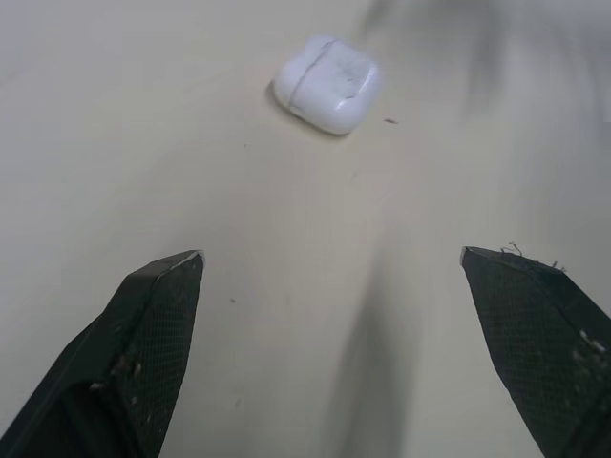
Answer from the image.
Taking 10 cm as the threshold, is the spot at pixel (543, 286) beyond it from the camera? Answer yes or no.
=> No.
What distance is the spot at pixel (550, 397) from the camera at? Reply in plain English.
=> Around 6.6 cm.
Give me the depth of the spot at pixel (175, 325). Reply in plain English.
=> Somewhere near 8.0 cm.
